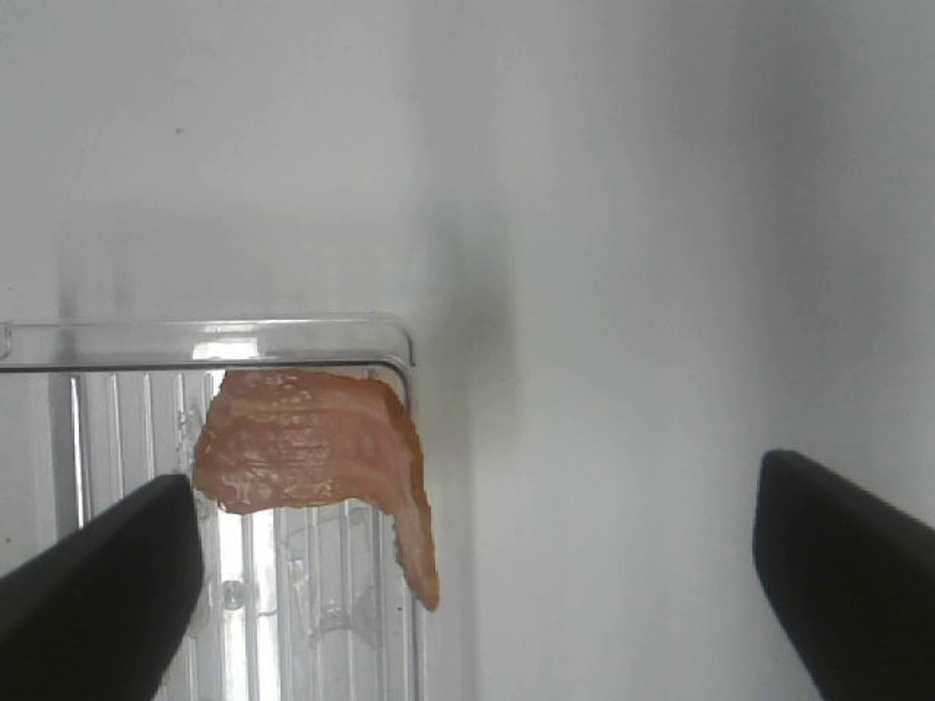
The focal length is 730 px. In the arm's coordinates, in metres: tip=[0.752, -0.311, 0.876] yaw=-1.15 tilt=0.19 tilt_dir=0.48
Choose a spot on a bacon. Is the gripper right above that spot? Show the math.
Bacon: at (289, 437)
Where the gripper would land: (463, 347)
Gap right in the picture ≈ -0.058 m
Gap up in the picture ≈ -0.029 m
Picture right, in the arm's axes = (cos(yaw), sin(yaw)) = (cos(-1.15), sin(-1.15)) = (0.408, -0.913)
Picture up, in the arm's axes = (-sin(yaw), cos(yaw)) = (0.913, 0.408)
Move = gap right × picture right + gap up × picture up = -0.058 × (0.408, -0.913) + (-0.029) × (0.913, 0.408) = (-0.050, 0.041) m
Goal = tip + move = (0.752, -0.311) + (-0.050, 0.041) = (0.702, -0.270) m
Length of the move = √((-0.050)² + 0.041²) = 0.065 m
Lined up (within 0.02 m)? 0.065 ≥ 0.02, so no
